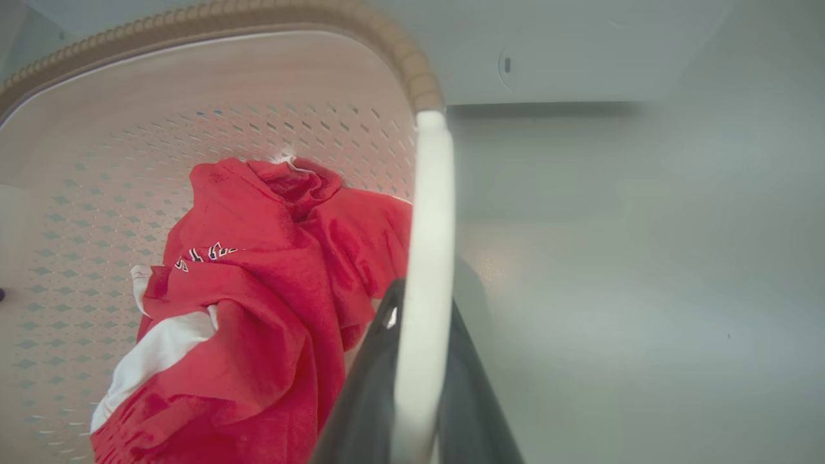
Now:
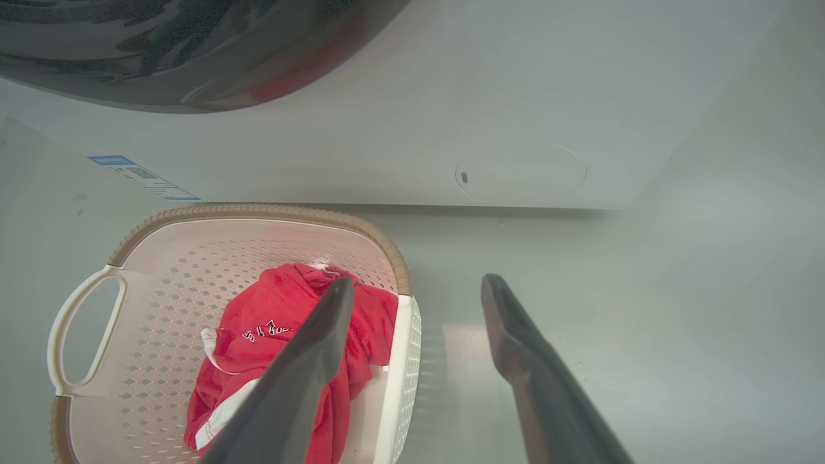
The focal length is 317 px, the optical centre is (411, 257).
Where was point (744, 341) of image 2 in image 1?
out of view
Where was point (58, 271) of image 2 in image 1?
out of view
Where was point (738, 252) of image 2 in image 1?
out of view
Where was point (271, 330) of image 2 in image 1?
[212, 253]
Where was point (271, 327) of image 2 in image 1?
[212, 249]
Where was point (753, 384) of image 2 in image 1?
out of view
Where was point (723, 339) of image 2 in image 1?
out of view
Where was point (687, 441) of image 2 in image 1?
out of view
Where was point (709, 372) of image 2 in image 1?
out of view
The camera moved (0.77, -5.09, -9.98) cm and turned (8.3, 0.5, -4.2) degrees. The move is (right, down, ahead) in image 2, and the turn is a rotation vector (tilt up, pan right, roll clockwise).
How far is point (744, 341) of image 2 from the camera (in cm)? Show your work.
Same point in image 1: out of view, so can't triangulate
Depth by eye ~ 21.5 cm
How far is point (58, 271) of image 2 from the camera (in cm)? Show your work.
Same point in image 1: out of view, so can't triangulate
Depth by eye ~ 47.4 cm
